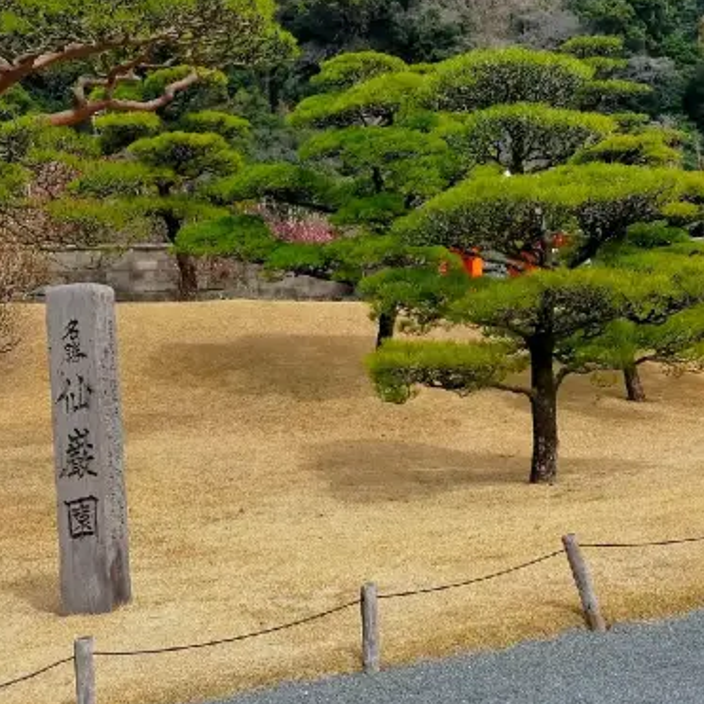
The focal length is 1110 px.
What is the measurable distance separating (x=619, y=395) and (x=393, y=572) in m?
10.2

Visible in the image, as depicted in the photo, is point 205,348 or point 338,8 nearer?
point 205,348

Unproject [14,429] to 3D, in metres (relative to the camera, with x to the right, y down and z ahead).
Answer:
(-4.80, 1.10, 15.70)

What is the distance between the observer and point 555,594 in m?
7.42

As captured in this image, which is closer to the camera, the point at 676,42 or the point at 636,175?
the point at 636,175

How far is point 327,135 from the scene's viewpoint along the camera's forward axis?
15906mm

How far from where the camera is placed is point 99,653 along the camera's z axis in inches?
235

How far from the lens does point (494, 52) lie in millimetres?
14046

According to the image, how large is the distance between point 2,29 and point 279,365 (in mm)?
9779

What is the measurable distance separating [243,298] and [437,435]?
8.59m

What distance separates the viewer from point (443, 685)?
6.01 m

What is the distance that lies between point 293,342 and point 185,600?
35.3ft

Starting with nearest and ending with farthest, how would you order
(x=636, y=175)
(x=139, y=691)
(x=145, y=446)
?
(x=139, y=691) → (x=636, y=175) → (x=145, y=446)

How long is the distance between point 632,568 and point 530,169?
8077mm

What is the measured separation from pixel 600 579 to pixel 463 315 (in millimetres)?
4251

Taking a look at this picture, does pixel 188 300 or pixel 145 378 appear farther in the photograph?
pixel 188 300

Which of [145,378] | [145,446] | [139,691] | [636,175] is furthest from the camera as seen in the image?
[145,378]

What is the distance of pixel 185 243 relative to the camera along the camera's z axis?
17.2 metres

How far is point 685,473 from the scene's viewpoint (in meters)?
11.9

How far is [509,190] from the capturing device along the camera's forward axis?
1087cm

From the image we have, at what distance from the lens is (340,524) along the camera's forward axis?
34.3ft

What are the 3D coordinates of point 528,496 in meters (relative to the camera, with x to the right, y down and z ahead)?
(1.77, 1.44, 11.30)

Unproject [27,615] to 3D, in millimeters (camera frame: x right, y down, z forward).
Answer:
(-2343, 1902, 8008)
